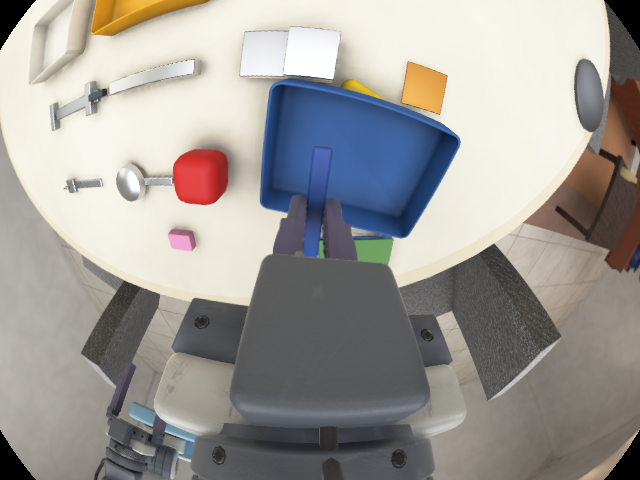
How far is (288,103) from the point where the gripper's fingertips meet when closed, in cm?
12.3

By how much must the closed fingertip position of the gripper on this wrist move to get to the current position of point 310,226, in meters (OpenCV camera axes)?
(-0.003, 0.015, -0.001)

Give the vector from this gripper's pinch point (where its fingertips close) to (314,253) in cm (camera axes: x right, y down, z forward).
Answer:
(-0.1, 3.6, 1.3)

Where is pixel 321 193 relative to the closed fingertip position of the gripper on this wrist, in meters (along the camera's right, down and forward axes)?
(0.005, -0.007, -0.016)

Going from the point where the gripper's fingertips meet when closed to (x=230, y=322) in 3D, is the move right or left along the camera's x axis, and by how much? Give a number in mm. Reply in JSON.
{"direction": "left", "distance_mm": 21}

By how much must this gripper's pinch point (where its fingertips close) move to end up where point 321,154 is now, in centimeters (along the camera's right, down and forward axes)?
(0.5, -2.9, -3.2)

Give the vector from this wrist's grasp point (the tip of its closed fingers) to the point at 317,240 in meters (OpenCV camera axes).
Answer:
(0.002, 0.025, 0.006)

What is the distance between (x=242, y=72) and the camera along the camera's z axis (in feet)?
0.588

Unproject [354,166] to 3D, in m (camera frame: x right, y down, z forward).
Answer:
(0.040, -0.084, 0.246)

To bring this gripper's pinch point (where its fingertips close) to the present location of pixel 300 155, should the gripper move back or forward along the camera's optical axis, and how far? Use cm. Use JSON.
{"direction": "forward", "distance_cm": 7.5}

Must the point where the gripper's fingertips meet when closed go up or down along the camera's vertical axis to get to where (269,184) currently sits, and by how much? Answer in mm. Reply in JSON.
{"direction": "up", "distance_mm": 42}

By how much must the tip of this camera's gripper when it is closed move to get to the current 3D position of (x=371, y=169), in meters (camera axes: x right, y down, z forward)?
(0.063, -0.056, 0.079)

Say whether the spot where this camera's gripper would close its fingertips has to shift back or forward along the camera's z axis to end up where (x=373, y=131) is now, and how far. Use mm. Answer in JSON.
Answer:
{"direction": "forward", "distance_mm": 47}

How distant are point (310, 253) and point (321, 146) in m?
0.084

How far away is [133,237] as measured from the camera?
0.320 m

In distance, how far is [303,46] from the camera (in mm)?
154

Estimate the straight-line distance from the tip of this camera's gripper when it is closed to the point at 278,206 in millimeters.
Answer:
96

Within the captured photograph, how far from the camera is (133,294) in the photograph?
486 millimetres
